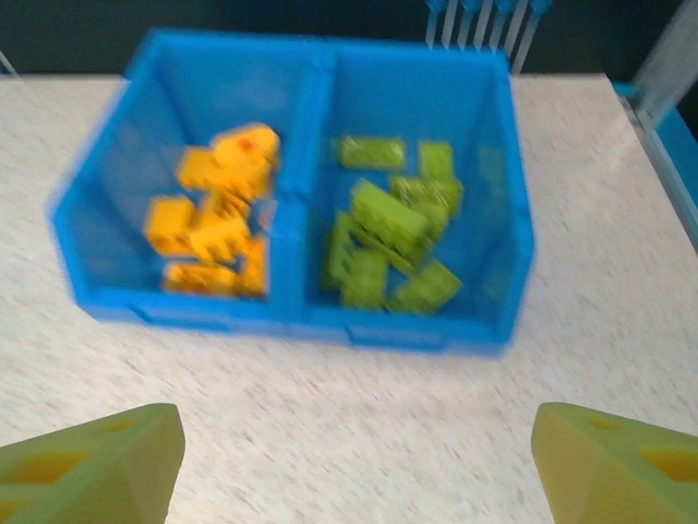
Does the gap between the lens and the point at (x=70, y=378) exceed 0.8 m? Answer yes or no.
=> no
In terms of distance from the camera, does the point at (x=268, y=277) exceed the point at (x=243, y=275)? Answer yes or no.
=> no
In this picture, how far from the camera is the point at (x=190, y=200)? Use meters. Just the number.
=> 0.404
Estimate how far from the lens the point at (x=590, y=349) is. Use meters. Just the number.
=> 0.338
